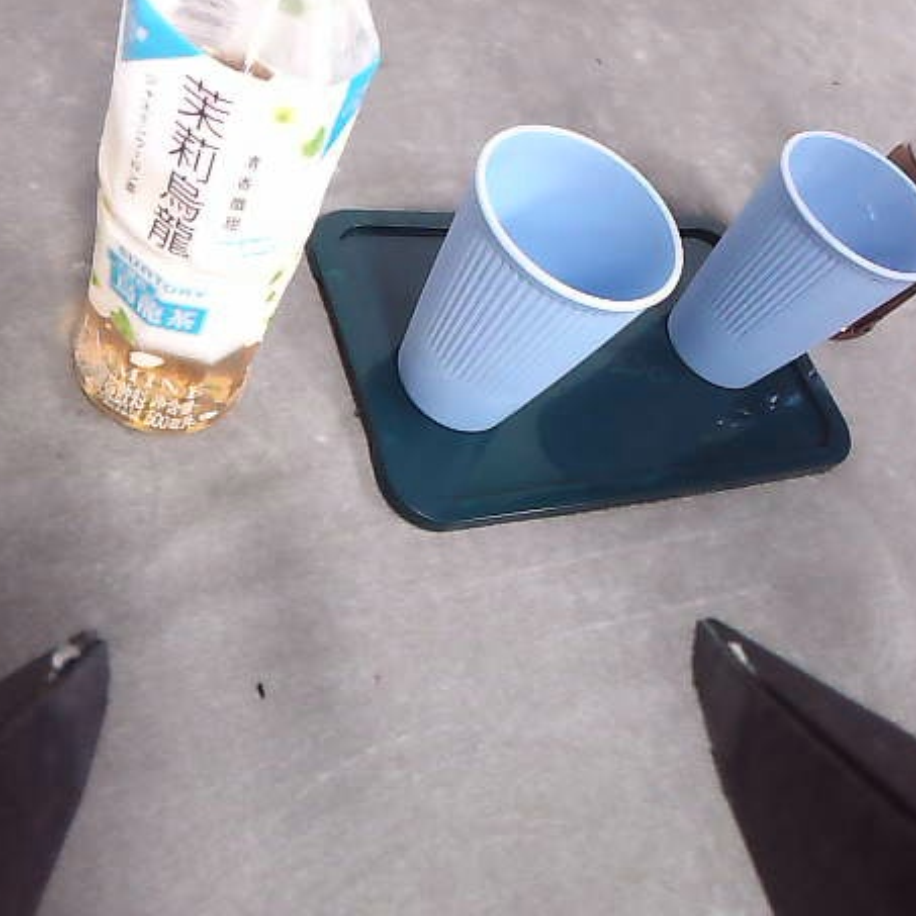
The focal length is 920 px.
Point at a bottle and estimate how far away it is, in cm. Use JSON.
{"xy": [247, 57], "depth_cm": 21.7}
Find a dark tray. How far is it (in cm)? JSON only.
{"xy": [633, 429], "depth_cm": 43.5}
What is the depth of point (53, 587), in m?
0.306
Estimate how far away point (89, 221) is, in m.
0.383
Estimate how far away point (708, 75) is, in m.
0.627
